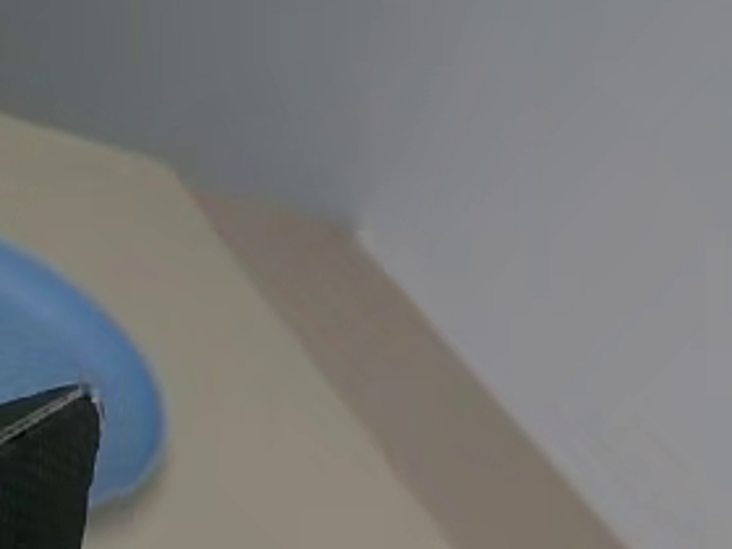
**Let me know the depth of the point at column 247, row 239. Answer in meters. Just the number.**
0.817

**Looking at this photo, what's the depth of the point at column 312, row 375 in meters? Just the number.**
0.670

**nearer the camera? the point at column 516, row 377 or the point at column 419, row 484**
point at column 419, row 484

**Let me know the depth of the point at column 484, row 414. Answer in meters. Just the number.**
0.778

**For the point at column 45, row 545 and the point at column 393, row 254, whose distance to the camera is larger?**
point at column 393, row 254

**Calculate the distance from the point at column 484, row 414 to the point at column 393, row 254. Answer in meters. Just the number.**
0.173

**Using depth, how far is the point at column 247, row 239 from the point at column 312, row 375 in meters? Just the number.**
0.183

